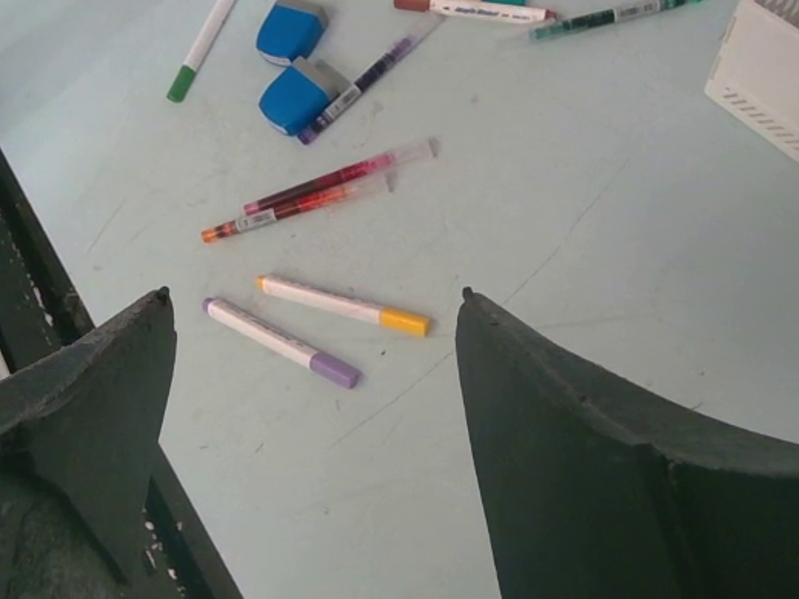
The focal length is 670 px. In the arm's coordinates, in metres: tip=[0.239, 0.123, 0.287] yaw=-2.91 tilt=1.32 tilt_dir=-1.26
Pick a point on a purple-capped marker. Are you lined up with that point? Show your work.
Purple-capped marker: pixel (317, 361)
Going straight down, the gripper lands at: (451, 438)
Offset right in the picture ≈ -0.080 m
Offset up in the picture ≈ 0.050 m
Picture right, in the arm's axes = (cos(yaw), sin(yaw)) = (cos(-2.91), sin(-2.91)) = (-0.973, -0.230)
Picture up, in the arm's axes = (-sin(yaw), cos(yaw)) = (0.230, -0.973)
Move = offset right · picture right + offset up · picture up = -0.080 · (-0.973, -0.230) + 0.050 · (0.230, -0.973) = (0.089, -0.030) m
New position = tip + move = (0.239, 0.123) + (0.089, -0.030) = (0.328, 0.093) m
Distance to move = √(0.089² + (-0.030)²) = 0.094 m
Lined up (within 0.02 m)? 0.094 ≥ 0.02, so no
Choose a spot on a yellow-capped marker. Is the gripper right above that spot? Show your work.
Yellow-capped marker: pixel (276, 287)
Going straight down, the gripper lands at: (451, 438)
Offset right in the picture ≈ -0.109 m
Offset up in the picture ≈ 0.103 m
Picture right, in the arm's axes = (cos(yaw), sin(yaw)) = (cos(-2.91), sin(-2.91)) = (-0.973, -0.230)
Picture up, in the arm's axes = (-sin(yaw), cos(yaw)) = (0.230, -0.973)
Move = offset right · picture right + offset up · picture up = -0.109 · (-0.973, -0.230) + 0.103 · (0.230, -0.973) = (0.130, -0.075) m
New position = tip + move = (0.239, 0.123) + (0.130, -0.075) = (0.369, 0.048) m
Distance to move = √(0.130² + (-0.075)²) = 0.150 m
Lined up (within 0.02 m)? 0.150 ≥ 0.02, so no
